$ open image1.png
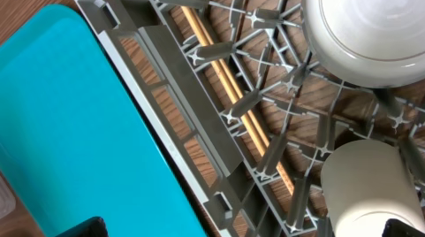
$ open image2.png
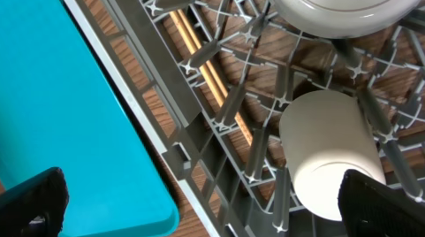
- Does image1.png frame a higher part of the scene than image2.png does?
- yes
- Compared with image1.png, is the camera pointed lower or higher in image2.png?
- lower
